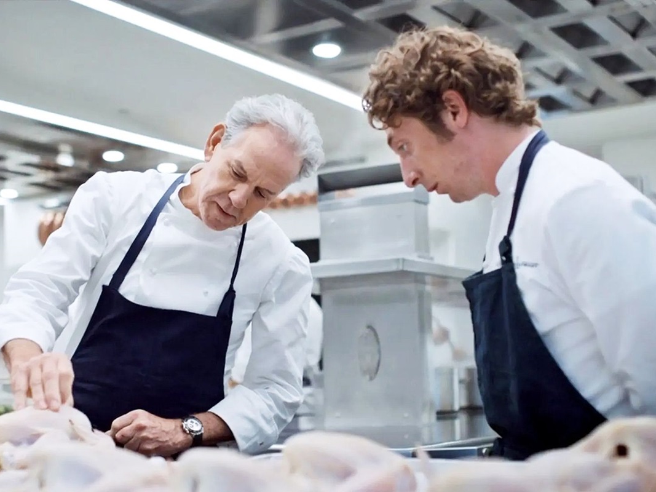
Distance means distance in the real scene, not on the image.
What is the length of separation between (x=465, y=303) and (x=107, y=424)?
140 centimetres

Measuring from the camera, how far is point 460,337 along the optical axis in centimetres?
366

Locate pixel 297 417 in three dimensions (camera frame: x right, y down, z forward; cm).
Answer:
(-10, 53, 248)

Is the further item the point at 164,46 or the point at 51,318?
the point at 164,46

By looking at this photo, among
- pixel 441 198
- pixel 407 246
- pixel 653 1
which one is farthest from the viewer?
pixel 441 198

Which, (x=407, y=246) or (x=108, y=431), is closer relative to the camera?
(x=108, y=431)

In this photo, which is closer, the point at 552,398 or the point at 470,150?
the point at 552,398

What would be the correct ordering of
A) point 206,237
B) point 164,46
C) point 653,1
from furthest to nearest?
point 164,46
point 653,1
point 206,237

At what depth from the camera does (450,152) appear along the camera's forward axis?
4.49ft

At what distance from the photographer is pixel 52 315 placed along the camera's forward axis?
1.47m

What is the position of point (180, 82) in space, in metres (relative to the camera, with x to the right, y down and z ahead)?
(-0.83, -0.93, 4.54)

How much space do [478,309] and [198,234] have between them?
0.60 meters

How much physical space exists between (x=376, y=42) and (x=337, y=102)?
2271 mm

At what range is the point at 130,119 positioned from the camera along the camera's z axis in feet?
17.1

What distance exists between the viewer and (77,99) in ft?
15.7

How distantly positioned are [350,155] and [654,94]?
10.0 ft

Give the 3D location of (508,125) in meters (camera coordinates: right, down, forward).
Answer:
(0.30, -0.20, 1.35)

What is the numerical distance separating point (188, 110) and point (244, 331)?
3627mm

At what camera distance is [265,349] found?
5.26 feet

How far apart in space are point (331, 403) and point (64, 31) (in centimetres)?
247

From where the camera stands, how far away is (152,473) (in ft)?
1.59

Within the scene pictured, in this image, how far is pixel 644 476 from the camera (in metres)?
0.44

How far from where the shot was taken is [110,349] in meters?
1.49
